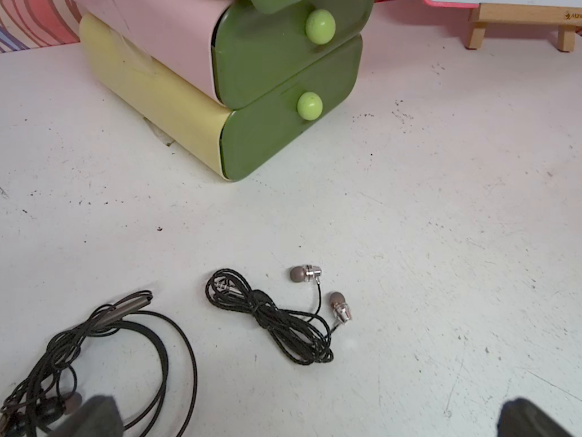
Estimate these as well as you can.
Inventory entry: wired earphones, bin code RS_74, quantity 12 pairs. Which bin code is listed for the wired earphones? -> The bin code listed is RS_74.
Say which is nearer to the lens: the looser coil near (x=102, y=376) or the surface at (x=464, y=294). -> the looser coil near (x=102, y=376)
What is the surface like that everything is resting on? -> It is a white surface with small scratches and dark specks.
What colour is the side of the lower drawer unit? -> The side of the lower unit is pale yellow.
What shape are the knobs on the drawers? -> The knobs are round.
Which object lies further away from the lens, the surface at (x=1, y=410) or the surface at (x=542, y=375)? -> the surface at (x=542, y=375)
